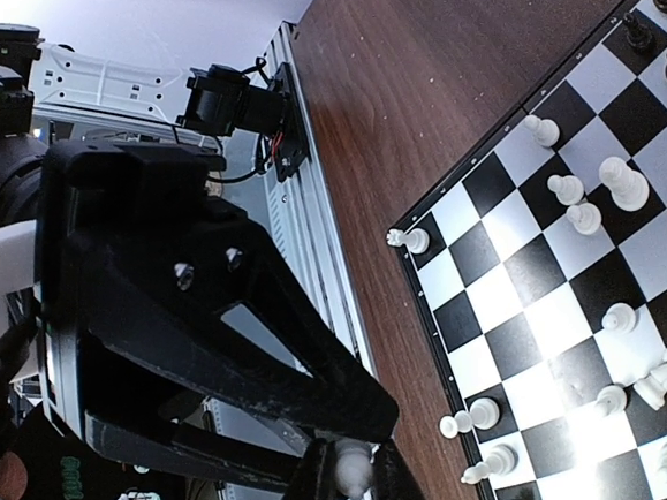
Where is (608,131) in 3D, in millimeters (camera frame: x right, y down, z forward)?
(141, -61, 160)

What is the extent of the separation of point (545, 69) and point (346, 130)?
0.23 metres

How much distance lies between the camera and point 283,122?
19.95 inches

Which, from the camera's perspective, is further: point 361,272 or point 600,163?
point 361,272

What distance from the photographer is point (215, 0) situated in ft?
1.73

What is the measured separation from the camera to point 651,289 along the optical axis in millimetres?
138

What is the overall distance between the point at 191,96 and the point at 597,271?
1.439 feet

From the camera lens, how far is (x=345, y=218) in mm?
385

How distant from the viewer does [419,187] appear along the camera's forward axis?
0.30 meters

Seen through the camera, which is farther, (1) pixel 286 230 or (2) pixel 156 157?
(1) pixel 286 230

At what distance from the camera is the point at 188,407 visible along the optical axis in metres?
0.12

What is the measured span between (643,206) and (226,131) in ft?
1.47

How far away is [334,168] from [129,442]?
0.36 m

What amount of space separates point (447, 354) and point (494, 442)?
0.218 ft

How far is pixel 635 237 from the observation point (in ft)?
0.48

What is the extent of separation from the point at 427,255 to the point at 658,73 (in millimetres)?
188

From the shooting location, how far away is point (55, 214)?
3.21 inches

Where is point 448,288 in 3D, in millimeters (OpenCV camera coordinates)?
(75, 25, 247)

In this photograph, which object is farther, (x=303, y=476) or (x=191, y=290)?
(x=191, y=290)

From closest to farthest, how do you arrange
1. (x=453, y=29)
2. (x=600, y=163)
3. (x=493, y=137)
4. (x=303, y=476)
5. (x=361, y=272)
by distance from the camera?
(x=303, y=476), (x=600, y=163), (x=493, y=137), (x=453, y=29), (x=361, y=272)

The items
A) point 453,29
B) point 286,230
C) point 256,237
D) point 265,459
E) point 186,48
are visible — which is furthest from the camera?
point 186,48

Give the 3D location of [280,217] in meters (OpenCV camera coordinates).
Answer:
(-0.068, -0.042, 0.502)

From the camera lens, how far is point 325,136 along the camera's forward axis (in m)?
0.43
